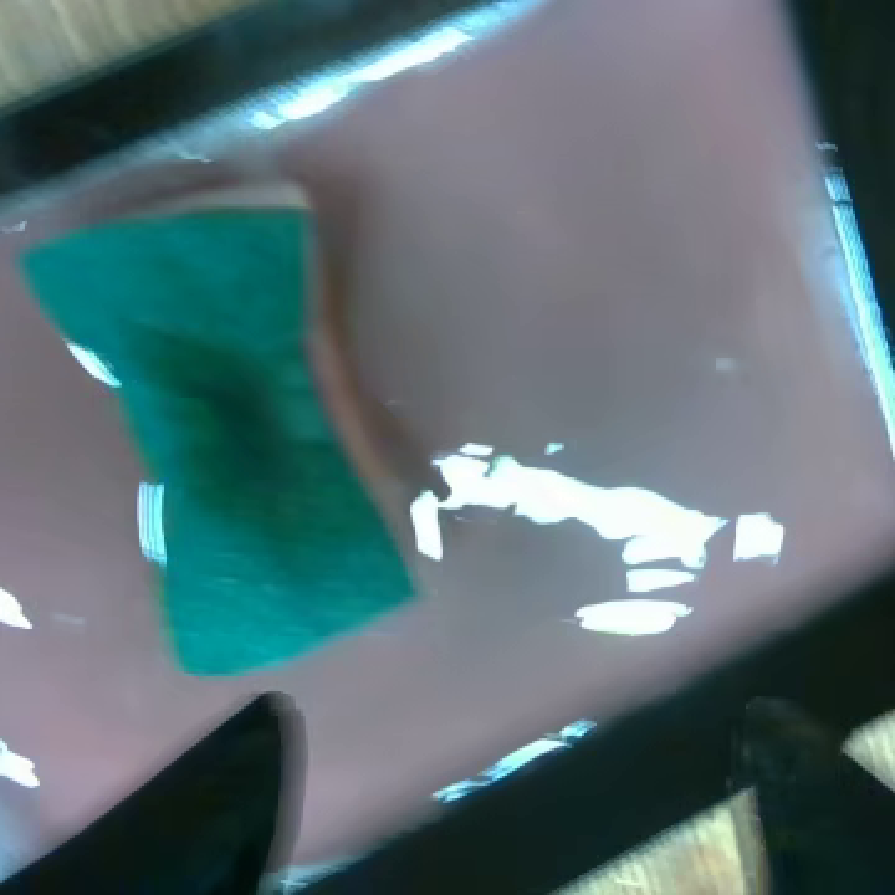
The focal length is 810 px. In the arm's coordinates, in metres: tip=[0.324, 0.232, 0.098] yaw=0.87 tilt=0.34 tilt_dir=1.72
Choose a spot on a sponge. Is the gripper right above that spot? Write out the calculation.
Sponge: at (172, 289)
Where the gripper would land: (419, 508)
Gap right in the picture ≈ -0.045 m
Gap up in the picture ≈ 0.051 m
Picture right, in the arm's axes = (cos(yaw), sin(yaw)) = (cos(0.87), sin(0.87)) = (0.645, 0.764)
Picture up, in the arm's axes = (-sin(yaw), cos(yaw)) = (-0.764, 0.645)
Move = gap right × picture right + gap up × picture up = -0.045 × (0.645, 0.764) + 0.051 × (-0.764, 0.645) = (-0.068, -0.001) m
Goal = tip + move = (0.324, 0.232) + (-0.068, -0.001) = (0.256, 0.231) m
Distance to move = √((-0.068)² + (-0.001)²) = 0.068 m
Lined up (within 0.02 m)? 0.068 ≥ 0.02, so no
